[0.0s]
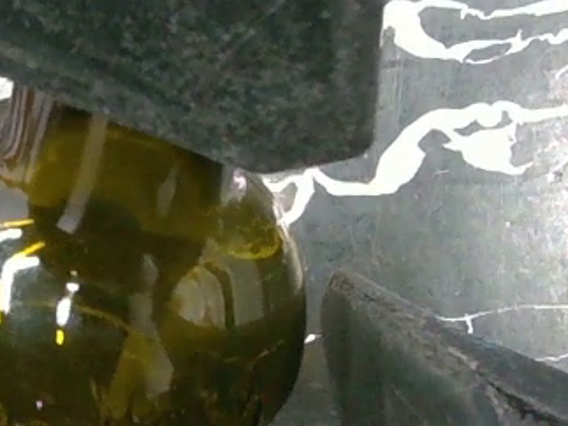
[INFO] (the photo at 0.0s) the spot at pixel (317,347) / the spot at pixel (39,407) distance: 0.18 meters
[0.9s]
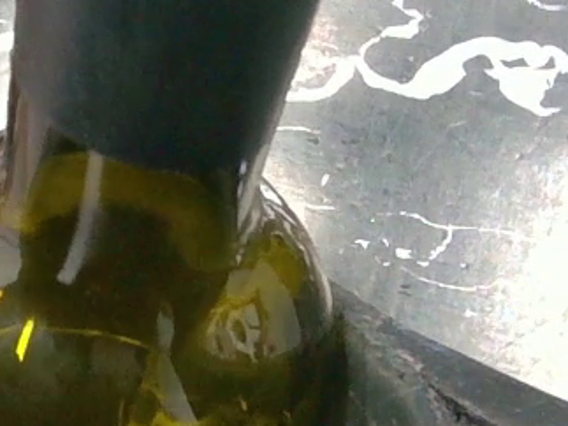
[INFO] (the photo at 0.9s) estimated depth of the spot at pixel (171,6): 0.05 meters
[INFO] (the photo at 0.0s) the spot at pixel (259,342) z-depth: 0.11 meters
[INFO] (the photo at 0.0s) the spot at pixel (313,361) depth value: 0.27 meters
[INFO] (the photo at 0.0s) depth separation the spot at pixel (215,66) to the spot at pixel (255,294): 0.05 meters
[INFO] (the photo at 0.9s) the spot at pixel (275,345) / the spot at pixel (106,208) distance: 0.04 meters
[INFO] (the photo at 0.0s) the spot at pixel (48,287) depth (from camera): 0.09 meters
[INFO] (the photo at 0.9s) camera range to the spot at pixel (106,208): 0.07 meters
